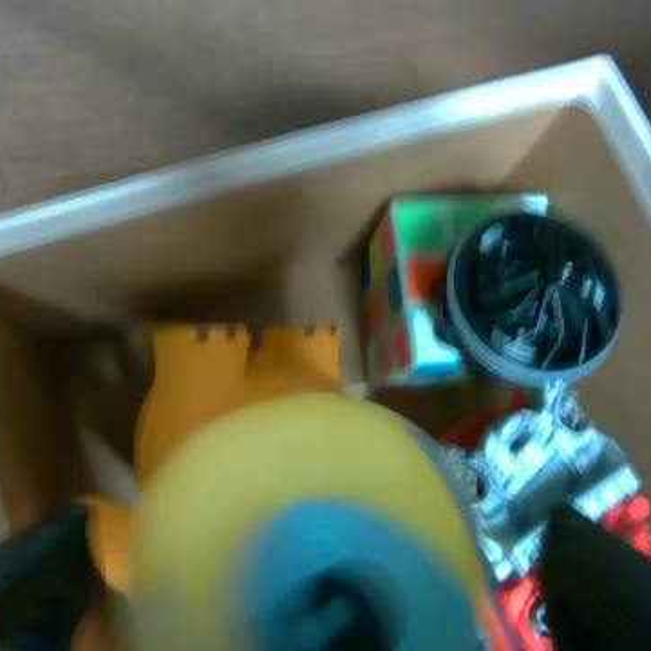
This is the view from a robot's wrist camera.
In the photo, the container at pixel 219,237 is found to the left of the gripper.
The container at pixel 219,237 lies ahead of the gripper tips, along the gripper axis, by 10.0 centimetres.
